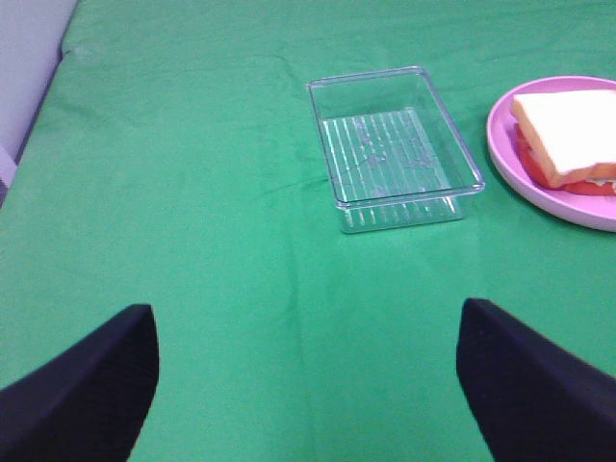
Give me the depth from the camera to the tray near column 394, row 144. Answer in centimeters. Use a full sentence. From the viewpoint of this photo, the tray near column 394, row 144 is 52.4 centimetres away.
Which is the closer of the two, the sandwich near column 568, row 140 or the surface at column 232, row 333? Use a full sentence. Between the sandwich near column 568, row 140 and the surface at column 232, row 333, the lens is nearest to the surface at column 232, row 333.
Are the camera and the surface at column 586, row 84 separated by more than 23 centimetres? yep
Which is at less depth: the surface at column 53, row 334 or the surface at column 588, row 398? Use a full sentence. For the surface at column 53, row 334 versus the surface at column 588, row 398, closer to the camera is the surface at column 588, row 398.
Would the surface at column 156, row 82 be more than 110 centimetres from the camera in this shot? nope
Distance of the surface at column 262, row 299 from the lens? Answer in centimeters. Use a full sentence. The surface at column 262, row 299 is at a depth of 40.7 centimetres.
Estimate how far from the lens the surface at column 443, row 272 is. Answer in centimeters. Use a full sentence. Looking through the camera, the surface at column 443, row 272 is about 41.6 centimetres away.
